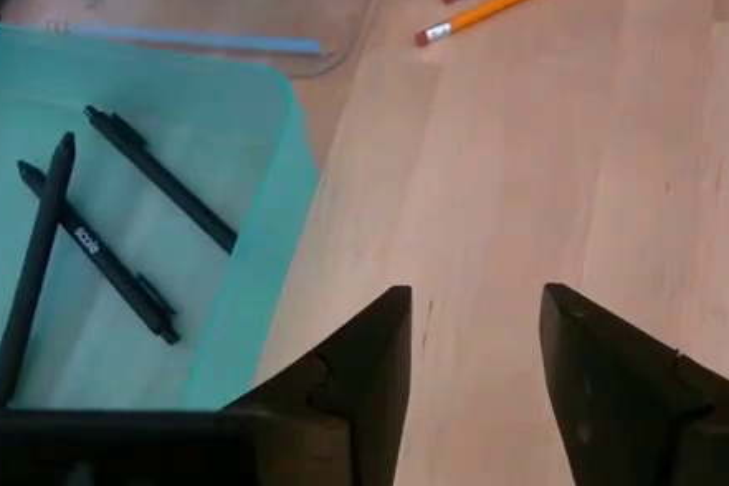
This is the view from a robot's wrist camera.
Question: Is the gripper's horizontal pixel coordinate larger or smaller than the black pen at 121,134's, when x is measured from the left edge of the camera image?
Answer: larger

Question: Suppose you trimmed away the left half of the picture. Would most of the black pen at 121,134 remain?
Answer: no

